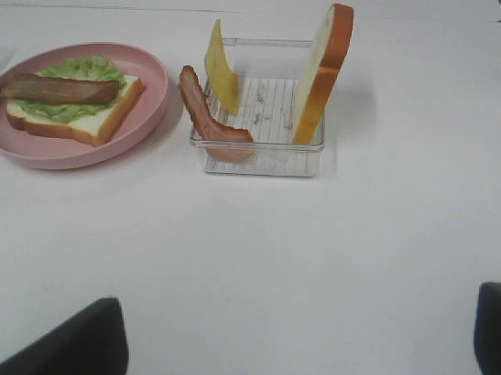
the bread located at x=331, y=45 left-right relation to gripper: right
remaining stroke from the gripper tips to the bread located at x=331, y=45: 338 millimetres
